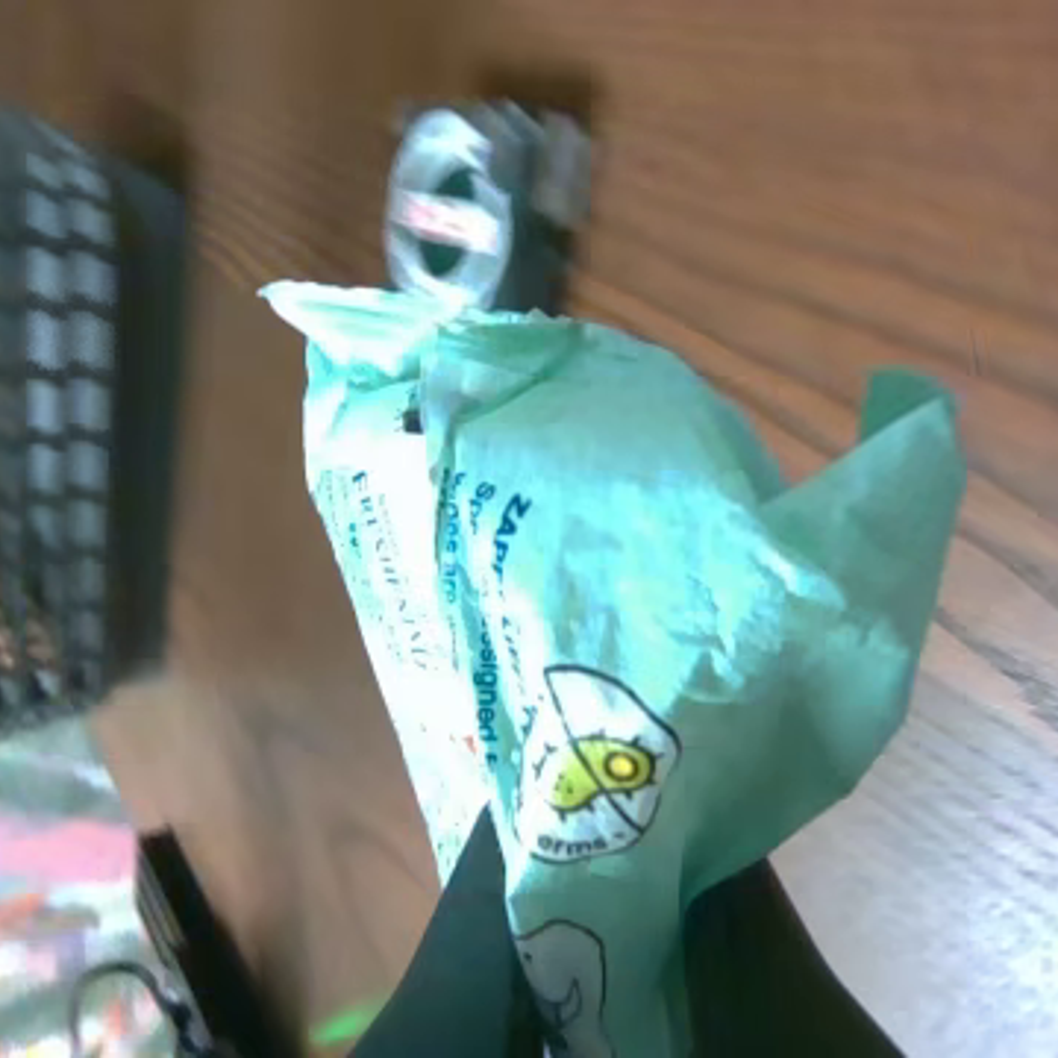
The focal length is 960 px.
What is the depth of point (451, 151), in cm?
26.8
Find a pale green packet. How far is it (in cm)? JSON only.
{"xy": [686, 603], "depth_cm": 6.8}
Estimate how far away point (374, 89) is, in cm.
34.9
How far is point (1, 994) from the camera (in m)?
1.05
